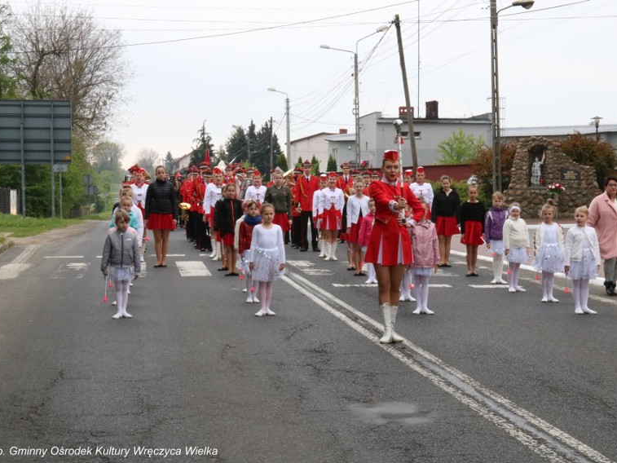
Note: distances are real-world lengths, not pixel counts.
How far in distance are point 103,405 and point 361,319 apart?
495 centimetres

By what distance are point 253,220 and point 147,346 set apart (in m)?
4.13

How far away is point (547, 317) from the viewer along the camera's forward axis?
38.0 ft

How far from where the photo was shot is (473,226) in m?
17.3

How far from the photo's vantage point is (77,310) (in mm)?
12312

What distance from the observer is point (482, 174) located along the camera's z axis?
40.4m

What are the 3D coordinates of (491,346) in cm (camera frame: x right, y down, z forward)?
(187, 117, 943)

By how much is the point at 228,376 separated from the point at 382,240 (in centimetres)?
254

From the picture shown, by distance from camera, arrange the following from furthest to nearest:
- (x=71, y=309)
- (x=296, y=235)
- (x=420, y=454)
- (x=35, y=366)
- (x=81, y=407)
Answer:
(x=296, y=235)
(x=71, y=309)
(x=35, y=366)
(x=81, y=407)
(x=420, y=454)

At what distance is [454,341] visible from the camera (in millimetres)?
9697

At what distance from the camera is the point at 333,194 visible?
2082 centimetres

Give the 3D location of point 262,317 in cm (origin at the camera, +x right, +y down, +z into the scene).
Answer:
(-57, 108, 1159)

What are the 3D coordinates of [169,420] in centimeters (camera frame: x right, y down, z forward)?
(-97, 131, 643)

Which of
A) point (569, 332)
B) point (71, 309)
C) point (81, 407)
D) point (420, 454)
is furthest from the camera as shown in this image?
point (71, 309)

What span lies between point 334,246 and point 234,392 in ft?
44.9

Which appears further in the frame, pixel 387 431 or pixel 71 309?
pixel 71 309

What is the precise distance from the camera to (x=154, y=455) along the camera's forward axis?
5620 millimetres

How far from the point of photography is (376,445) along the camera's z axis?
579 cm

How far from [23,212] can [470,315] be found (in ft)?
101

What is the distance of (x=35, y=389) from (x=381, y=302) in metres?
3.71

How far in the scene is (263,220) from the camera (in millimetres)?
11963

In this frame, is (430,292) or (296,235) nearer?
(430,292)

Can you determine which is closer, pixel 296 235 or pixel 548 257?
pixel 548 257
